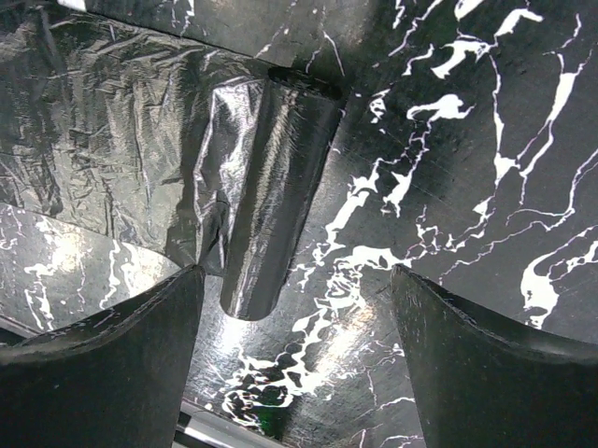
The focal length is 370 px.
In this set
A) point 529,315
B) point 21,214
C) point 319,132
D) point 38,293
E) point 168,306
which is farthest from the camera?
point 38,293

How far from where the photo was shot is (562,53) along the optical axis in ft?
0.410

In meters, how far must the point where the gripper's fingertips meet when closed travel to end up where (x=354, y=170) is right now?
0.054

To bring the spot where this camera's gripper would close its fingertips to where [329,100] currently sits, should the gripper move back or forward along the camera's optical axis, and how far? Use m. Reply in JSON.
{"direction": "back", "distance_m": 0.018}

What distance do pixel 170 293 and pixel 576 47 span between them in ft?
0.515

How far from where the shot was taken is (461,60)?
132 millimetres

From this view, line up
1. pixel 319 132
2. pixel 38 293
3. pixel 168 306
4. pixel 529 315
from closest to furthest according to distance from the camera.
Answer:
pixel 168 306
pixel 319 132
pixel 529 315
pixel 38 293

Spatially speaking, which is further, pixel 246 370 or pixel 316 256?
pixel 246 370

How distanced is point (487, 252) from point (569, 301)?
4.9 cm

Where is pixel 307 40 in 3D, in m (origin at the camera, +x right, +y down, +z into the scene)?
(0.002, -0.072, 0.140)

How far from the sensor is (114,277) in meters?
0.237

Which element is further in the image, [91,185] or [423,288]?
[91,185]

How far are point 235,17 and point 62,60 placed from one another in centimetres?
8.7

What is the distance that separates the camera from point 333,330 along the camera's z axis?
221 millimetres

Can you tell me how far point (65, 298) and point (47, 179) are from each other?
0.326 feet

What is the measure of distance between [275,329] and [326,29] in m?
0.170

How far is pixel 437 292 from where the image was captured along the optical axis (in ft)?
0.359

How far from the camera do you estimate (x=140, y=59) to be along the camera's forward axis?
0.514 ft

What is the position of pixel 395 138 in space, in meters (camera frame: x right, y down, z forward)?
(0.039, -0.037, 0.152)

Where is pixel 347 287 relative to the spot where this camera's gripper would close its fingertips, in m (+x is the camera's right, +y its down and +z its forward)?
(0.026, 0.013, 0.051)

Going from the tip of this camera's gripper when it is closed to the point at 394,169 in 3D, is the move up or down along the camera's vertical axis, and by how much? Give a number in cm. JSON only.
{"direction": "up", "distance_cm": 4.5}

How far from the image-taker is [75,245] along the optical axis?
0.229 m

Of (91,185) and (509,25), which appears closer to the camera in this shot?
(509,25)

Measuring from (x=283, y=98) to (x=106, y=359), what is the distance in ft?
0.320

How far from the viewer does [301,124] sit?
0.440ft

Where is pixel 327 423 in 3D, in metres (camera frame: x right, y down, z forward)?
(0.019, 0.148, 0.276)

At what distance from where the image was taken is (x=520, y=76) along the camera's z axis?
0.430 feet
